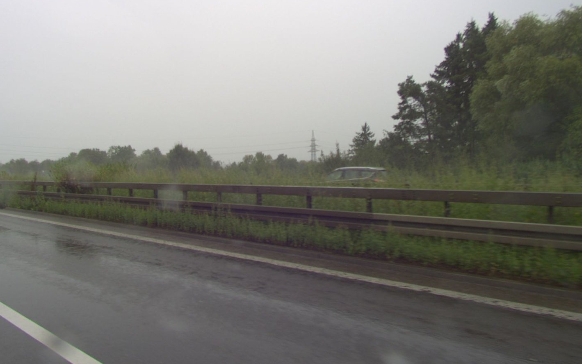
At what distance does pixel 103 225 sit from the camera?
11512mm

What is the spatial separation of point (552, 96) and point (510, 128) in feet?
13.4

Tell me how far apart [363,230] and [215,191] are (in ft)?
12.9

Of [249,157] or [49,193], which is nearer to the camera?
[49,193]

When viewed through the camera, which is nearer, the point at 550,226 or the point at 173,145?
the point at 550,226

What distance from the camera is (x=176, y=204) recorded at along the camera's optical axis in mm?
10351

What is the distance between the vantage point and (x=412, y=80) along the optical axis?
1854 inches

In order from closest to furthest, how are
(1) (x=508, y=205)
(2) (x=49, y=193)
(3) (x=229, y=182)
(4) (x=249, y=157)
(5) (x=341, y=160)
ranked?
(1) (x=508, y=205)
(3) (x=229, y=182)
(2) (x=49, y=193)
(5) (x=341, y=160)
(4) (x=249, y=157)

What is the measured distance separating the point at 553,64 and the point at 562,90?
1.79m

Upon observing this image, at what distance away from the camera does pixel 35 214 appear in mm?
14531

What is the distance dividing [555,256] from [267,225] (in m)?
4.87

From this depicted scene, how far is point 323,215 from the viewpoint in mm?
7812

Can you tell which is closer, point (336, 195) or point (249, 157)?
point (336, 195)

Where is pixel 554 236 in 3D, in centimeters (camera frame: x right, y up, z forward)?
(342, -68, 579)

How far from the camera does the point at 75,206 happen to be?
13390mm

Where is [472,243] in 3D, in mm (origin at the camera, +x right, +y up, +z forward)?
(2649, -870, 6416)

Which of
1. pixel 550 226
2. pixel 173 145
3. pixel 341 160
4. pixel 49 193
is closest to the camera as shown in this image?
pixel 550 226

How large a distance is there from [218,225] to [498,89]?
101 feet

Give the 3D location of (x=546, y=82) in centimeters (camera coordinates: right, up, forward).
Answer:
(1683, 645, 2908)

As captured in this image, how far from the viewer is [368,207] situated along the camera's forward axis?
7.67 metres

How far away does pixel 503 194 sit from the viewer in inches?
248

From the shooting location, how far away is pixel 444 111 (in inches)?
1711

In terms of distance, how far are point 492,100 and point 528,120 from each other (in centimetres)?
308
